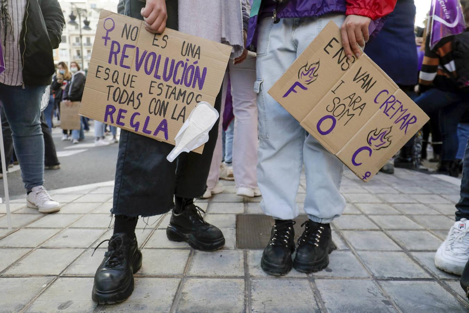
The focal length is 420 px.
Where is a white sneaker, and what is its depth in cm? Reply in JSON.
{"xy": [41, 201], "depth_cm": 239.7}
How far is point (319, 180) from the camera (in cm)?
171.6
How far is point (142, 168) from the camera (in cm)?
155.3
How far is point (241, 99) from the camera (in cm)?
260.3
